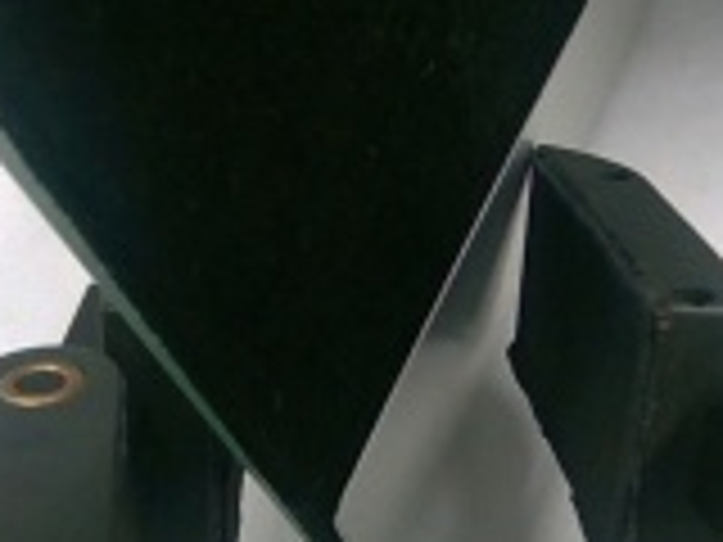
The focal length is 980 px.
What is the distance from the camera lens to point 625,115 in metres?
0.134

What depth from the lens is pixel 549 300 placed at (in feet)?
0.315

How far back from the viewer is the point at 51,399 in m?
0.072

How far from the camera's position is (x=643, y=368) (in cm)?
7.8

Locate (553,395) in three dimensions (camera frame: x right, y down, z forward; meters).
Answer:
(0.018, 0.012, 0.095)

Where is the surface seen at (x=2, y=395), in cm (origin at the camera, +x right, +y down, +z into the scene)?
(-2.7, 0.9, 7.2)

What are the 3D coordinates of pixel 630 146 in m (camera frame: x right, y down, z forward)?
(0.036, -0.017, 0.132)

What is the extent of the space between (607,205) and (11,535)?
60 mm

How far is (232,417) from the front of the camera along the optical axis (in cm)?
7.8

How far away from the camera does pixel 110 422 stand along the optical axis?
0.070 meters

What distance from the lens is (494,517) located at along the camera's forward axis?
109mm

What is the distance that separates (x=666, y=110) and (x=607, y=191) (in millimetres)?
44

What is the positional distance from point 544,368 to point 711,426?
2.0 centimetres

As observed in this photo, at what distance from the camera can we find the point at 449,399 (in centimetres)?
10.6

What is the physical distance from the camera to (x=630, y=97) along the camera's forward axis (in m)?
0.136

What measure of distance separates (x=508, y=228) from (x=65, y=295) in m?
0.057
